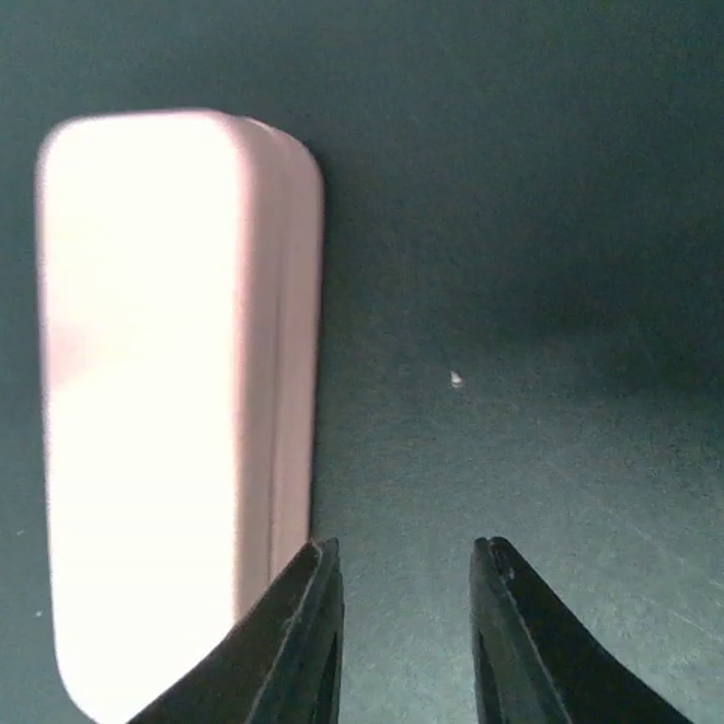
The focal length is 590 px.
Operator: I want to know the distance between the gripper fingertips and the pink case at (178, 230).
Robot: about 8.7 centimetres
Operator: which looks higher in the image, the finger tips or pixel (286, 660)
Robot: the finger tips
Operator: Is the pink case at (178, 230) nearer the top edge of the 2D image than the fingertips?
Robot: yes
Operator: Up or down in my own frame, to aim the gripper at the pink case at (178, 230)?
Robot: up
